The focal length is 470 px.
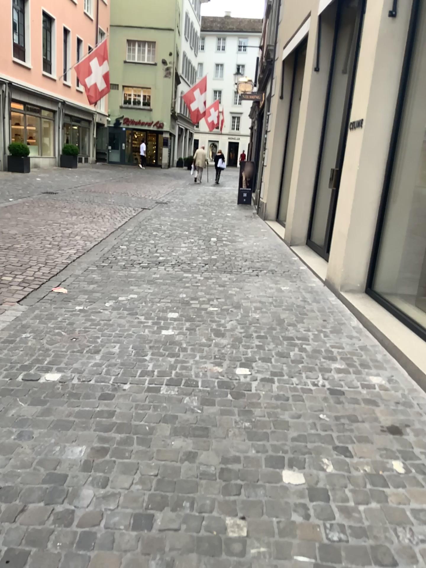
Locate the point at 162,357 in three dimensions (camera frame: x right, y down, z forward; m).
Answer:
(-0.34, 0.54, 3.16)

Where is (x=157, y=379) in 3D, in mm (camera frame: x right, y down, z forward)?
(-333, 620, 2859)

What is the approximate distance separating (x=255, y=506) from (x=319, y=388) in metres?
1.13

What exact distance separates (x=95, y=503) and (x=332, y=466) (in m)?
1.06

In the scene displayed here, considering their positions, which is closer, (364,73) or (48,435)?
(48,435)

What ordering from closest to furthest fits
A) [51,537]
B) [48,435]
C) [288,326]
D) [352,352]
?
[51,537] → [48,435] → [352,352] → [288,326]

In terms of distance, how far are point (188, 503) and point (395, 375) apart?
1.85 m

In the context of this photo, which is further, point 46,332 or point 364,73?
point 364,73

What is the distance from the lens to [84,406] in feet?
8.28

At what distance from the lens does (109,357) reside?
10.3 ft

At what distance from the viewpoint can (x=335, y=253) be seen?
4.83 meters

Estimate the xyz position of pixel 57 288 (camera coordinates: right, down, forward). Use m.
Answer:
(-1.45, 0.10, 4.40)

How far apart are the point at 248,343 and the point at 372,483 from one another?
153 cm

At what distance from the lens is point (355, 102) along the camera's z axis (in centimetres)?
447

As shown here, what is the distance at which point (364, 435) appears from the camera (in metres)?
2.41

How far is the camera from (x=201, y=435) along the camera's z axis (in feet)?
7.61

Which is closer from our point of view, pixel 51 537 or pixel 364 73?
pixel 51 537

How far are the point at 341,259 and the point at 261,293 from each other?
0.90m

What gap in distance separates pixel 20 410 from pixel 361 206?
11.5 ft

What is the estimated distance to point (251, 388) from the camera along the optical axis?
2.81 metres

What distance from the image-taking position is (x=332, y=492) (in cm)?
197

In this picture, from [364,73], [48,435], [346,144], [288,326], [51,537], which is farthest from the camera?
[346,144]

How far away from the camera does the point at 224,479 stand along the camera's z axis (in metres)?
2.01
